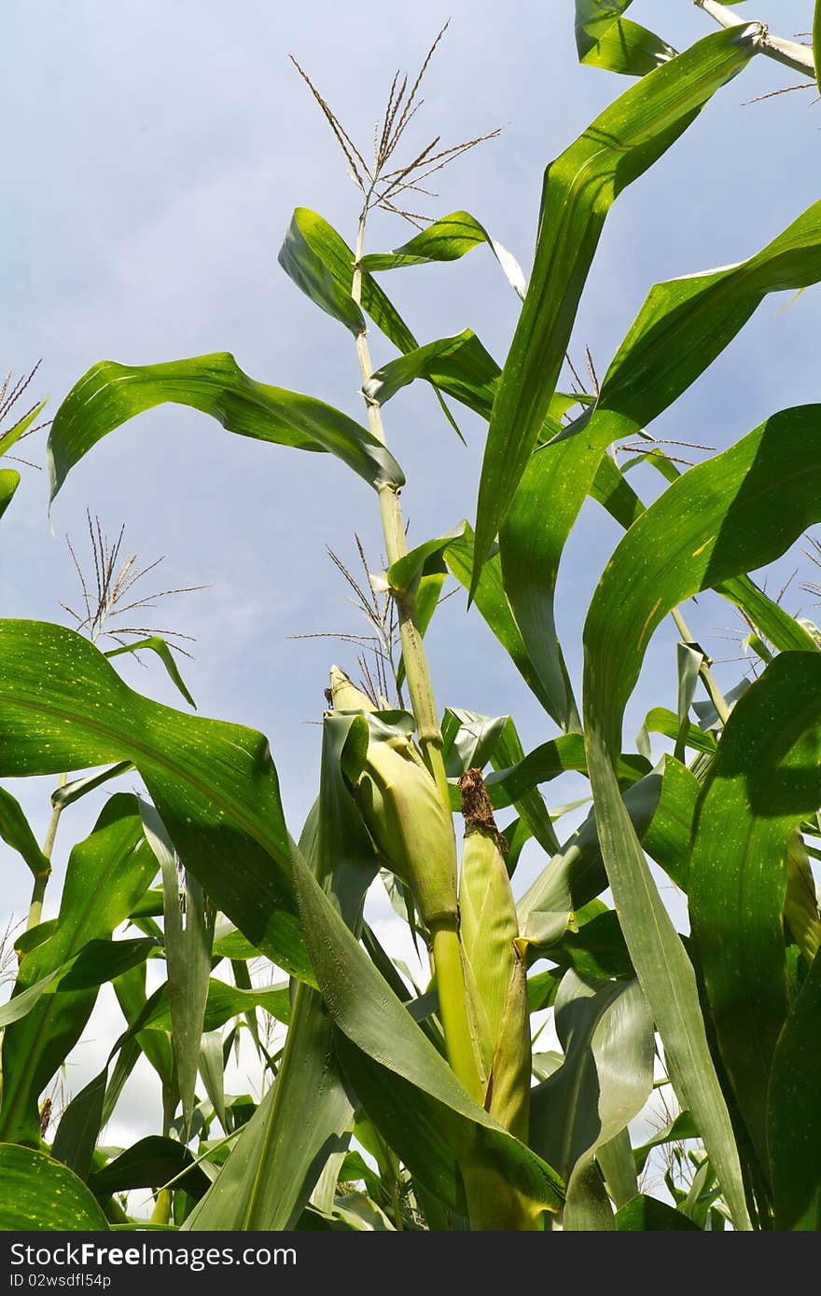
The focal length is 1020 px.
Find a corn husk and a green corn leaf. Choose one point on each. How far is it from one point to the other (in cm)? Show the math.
Corn husk: at (493, 962), depth ≈ 71.1 cm
Green corn leaf: at (576, 248), depth ≈ 75.3 cm
Offset in the image plane ≈ 51.9 cm
Depth offset = 75.3 - 71.1 = 4.2 cm
Total distance = √(offset in the image plane² + depth offset²) = √(51.9² + 4.2²) = 52.1 cm
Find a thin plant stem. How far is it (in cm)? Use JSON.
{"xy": [408, 600], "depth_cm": 89.6}
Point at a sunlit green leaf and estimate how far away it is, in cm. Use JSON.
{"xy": [216, 401], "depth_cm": 96.7}
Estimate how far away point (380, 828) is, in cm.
75.8
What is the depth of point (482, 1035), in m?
0.695
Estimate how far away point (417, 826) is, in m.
0.743
